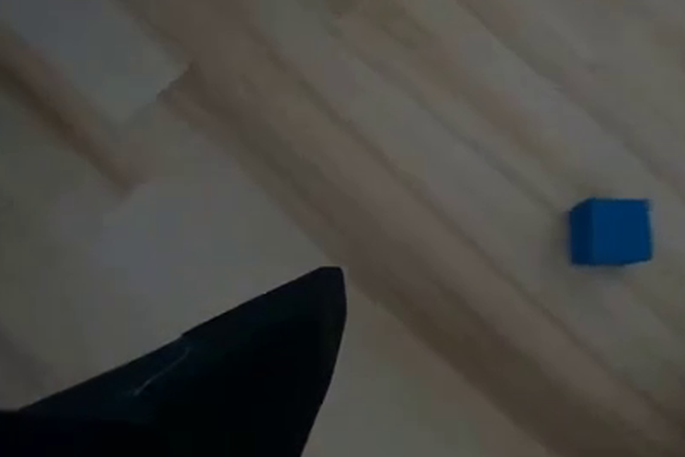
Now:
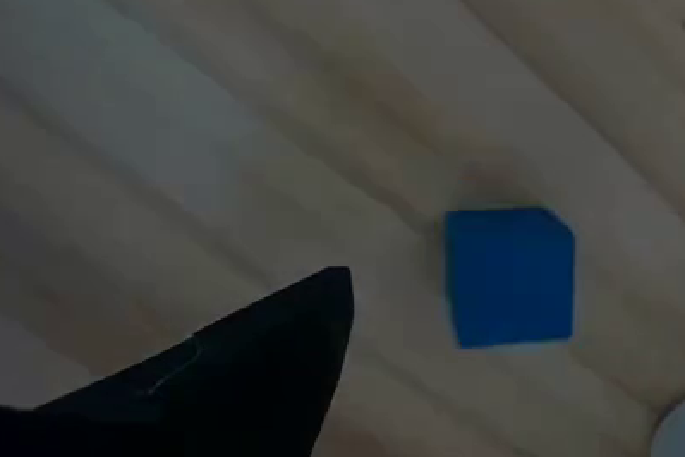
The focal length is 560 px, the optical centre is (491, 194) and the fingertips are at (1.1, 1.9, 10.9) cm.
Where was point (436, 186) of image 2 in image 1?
[563, 185]
